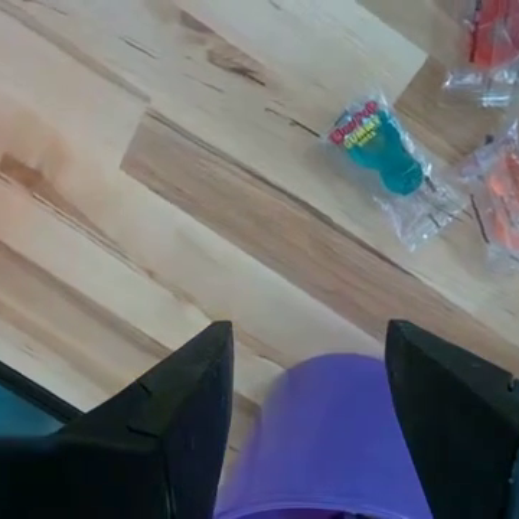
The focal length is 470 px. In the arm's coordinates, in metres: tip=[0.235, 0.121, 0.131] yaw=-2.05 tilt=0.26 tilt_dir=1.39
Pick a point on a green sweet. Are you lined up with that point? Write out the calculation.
Green sweet: pixel (388, 159)
Going straight down, the gripper lands at: (364, 181)
Gap right in the picture ~ 0.010 m
Gap up in the picture ~ 0.013 m
Picture right, in the arm's axes = (cos(yaw), sin(yaw)) = (cos(-2.05), sin(-2.05)) = (-0.461, -0.887)
Picture up, in the arm's axes = (-sin(yaw), cos(yaw)) = (0.887, -0.461)
Move = gap right * picture right + gap up * picture up = 0.010 * (-0.461, -0.887) + 0.013 * (0.887, -0.461) = (0.007, -0.015) m
Goal = tip + move = (0.235, 0.121) + (0.007, -0.015) = (0.242, 0.106) m
Distance to move = sqrt(0.007**2 + (-0.015)**2) = 0.017 m
Lined up (within 0.02 m)? 0.017 < 0.02, so yes
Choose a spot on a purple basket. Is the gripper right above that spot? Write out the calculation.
Purple basket: pixel (329, 431)
Going straight down, the gripper lands at: (364, 181)
Gap right in the picture ~ -0.002 m
Gap up in the picture ~ -0.098 m
Picture right, in the arm's axes = (cos(yaw), sin(yaw)) = (cos(-2.05), sin(-2.05)) = (-0.461, -0.887)
Picture up, in the arm's axes = (-sin(yaw), cos(yaw)) = (0.887, -0.461)
Move = gap right * picture right + gap up * picture up = -0.002 * (-0.461, -0.887) + (-0.098) * (0.887, -0.461) = (-0.086, 0.047) m
Goal = tip + move = (0.235, 0.121) + (-0.086, 0.047) = (0.149, 0.168) m
Distance to move = sqrt((-0.086)**2 + 0.047**2) = 0.098 m
Lined up (within 0.02 m)? 0.098 >= 0.02, so no
